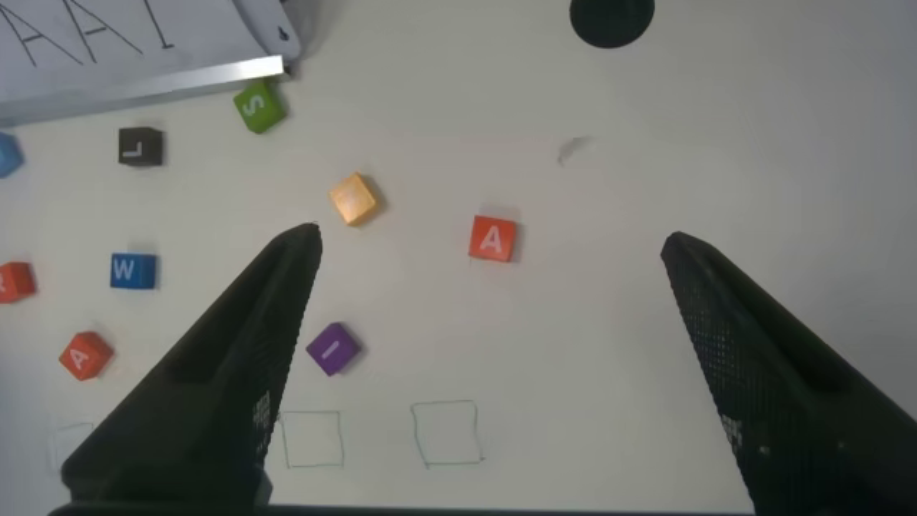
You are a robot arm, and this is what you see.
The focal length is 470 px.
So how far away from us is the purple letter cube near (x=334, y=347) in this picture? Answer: about 353 millimeters
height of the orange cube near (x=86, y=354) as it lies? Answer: about 16 millimeters
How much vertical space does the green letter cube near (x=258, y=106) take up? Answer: about 17 millimeters
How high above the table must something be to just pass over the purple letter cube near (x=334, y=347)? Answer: about 17 millimeters
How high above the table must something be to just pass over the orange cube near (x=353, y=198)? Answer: about 17 millimeters
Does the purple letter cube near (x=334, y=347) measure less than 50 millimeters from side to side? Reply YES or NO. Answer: YES
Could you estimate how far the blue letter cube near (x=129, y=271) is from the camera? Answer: about 384 millimeters
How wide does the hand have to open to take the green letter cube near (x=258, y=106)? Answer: about 30 millimeters
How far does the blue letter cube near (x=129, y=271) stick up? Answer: about 16 millimeters
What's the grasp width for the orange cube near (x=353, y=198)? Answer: about 29 millimeters
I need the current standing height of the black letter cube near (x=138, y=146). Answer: about 17 millimeters
